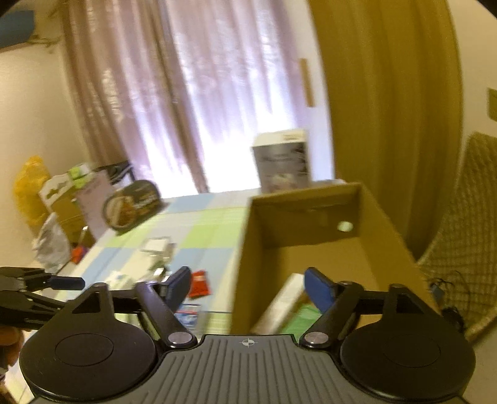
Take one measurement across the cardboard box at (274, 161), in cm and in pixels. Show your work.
Real size ≈ 12.5 cm
Edge pixels: (256, 164), (307, 157)
Size in the image = √((307 − 256)² + (164 − 157)²) = 51 px
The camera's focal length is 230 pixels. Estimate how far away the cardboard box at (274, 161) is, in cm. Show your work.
Depth = focal length × real size / size in the image = 230 × 12.5 / 51 = 56.4 cm
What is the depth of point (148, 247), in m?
0.526
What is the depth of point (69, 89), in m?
1.373
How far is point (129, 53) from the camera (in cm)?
119.4
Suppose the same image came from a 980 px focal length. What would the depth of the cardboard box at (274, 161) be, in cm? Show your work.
Depth = focal length × real size / size in the image = 980 × 12.5 / 51 = 240.2 cm
